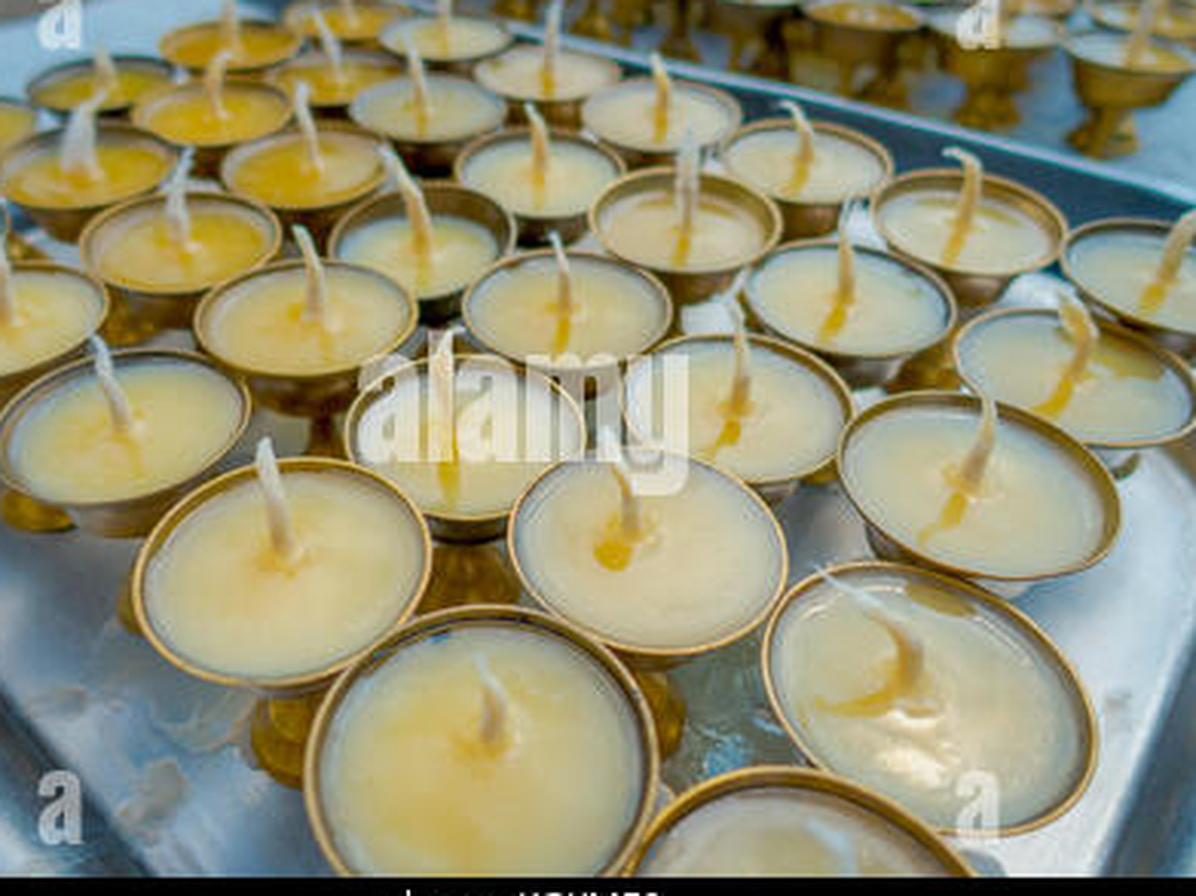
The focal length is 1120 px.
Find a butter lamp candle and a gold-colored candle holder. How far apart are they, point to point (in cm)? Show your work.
Butter lamp candle: pixel (481, 753), depth ≈ 20.1 cm
Gold-colored candle holder: pixel (582, 686), depth ≈ 21.0 cm
Difference in the image plane ≈ 2.1 cm
Depth difference = 21.0 - 20.1 = 0.9 cm
Total distance = √(difference in the image plane² + depth difference²) = √(2.1² + 0.9²) = 2.3 cm
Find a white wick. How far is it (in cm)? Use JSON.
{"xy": [276, 503], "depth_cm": 22.3}
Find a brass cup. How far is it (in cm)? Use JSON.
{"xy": [466, 625], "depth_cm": 21.9}
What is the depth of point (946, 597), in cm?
23.3
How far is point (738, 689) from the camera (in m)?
0.26
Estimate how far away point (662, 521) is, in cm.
24.3
